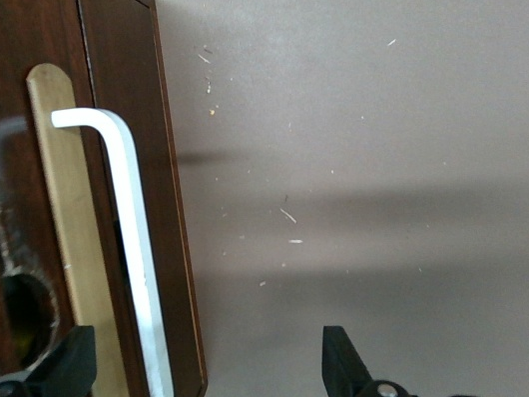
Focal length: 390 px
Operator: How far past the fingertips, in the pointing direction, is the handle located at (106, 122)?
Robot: 1.1 centimeters from the fingertips.
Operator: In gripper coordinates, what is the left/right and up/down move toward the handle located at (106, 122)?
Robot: Move the gripper 4.5 centimeters left and 9.3 centimeters up.
